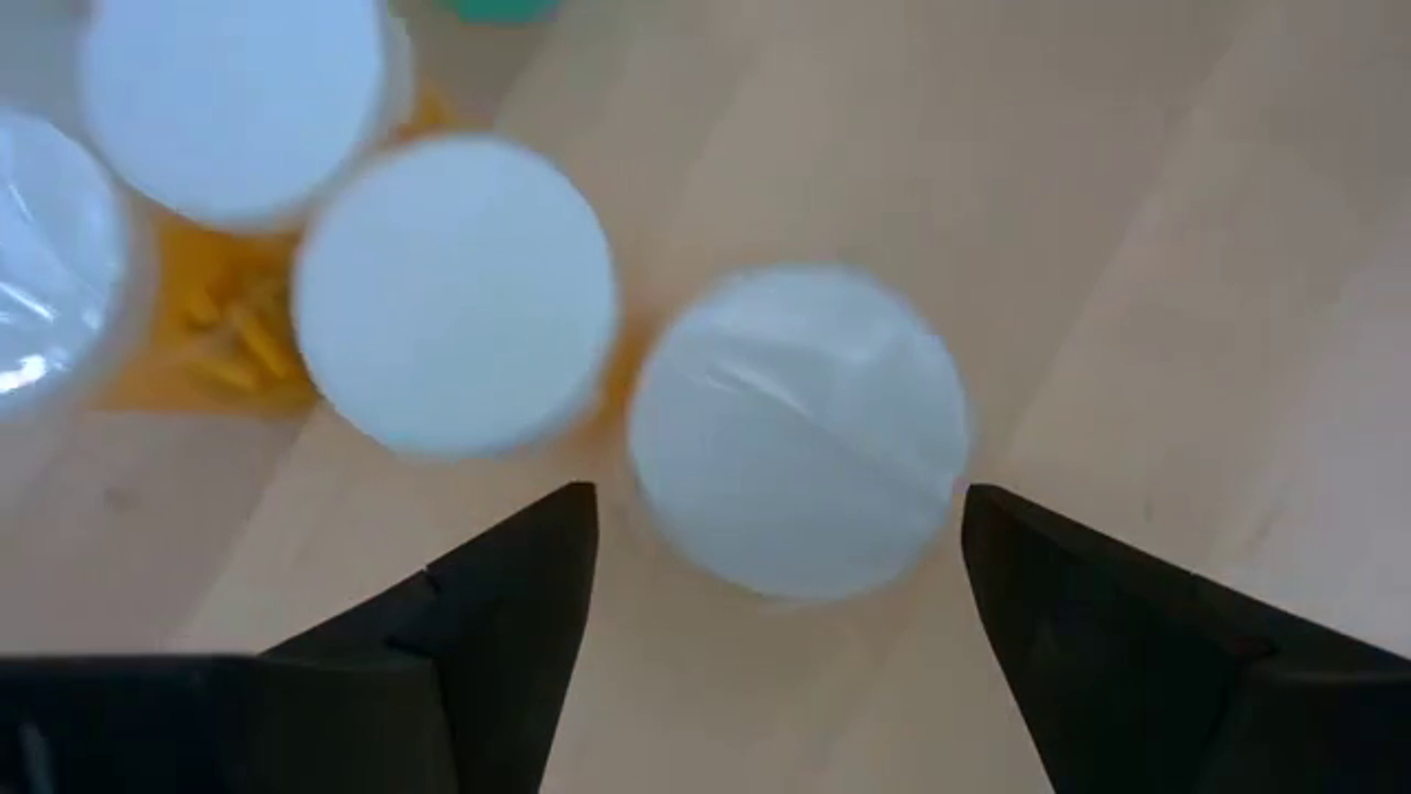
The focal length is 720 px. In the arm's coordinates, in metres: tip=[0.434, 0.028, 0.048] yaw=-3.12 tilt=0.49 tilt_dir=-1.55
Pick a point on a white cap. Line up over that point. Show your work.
White cap: pixel (453, 276)
Spot straight below the gripper: (778, 528)
Offset right in the picture ~ -0.046 m
Offset up in the picture ~ 0.035 m
Picture right, in the arm's axes = (cos(yaw), sin(yaw)) = (cos(-3.12), sin(-3.12)) = (-1.000, -0.022)
Picture up, in the arm's axes = (-sin(yaw), cos(yaw)) = (0.022, -1.000)
Move = offset right * picture right + offset up * picture up = -0.046 * (-1.000, -0.022) + 0.035 * (0.022, -1.000) = (0.047, -0.034) m
New position = tip + move = (0.434, 0.028) + (0.047, -0.034) = (0.481, -0.006) m
Length of the move = sqrt(0.047**2 + (-0.034)**2) = 0.058 m
Lined up before moving (within 0.02 m)? 0.058 >= 0.02, so no
